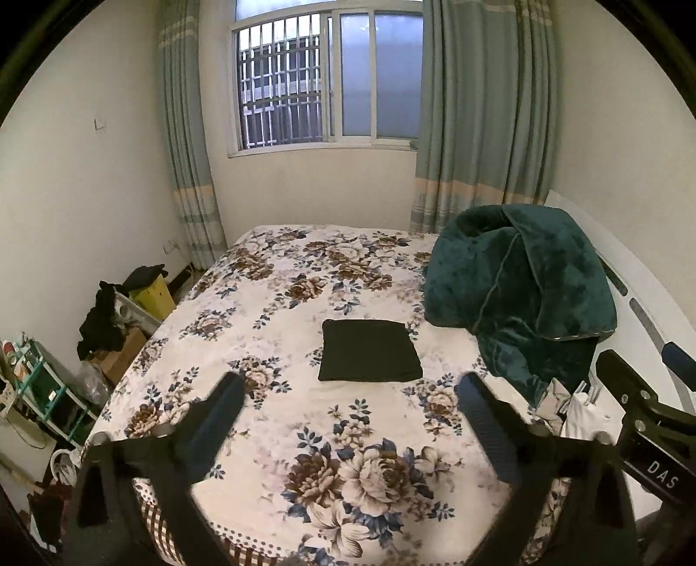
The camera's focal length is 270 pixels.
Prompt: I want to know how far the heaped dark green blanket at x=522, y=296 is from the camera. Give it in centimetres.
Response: Approx. 81.6 centimetres.

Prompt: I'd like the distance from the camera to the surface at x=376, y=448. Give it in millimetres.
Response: Approx. 607 millimetres.

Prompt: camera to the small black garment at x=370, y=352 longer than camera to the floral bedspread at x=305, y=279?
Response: No.

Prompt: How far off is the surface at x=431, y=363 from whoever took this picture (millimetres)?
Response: Approx. 820 millimetres.

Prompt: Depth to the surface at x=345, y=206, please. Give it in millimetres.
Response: Approx. 1659 millimetres.

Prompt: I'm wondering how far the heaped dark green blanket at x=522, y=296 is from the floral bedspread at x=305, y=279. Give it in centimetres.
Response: Approx. 89.4 centimetres.

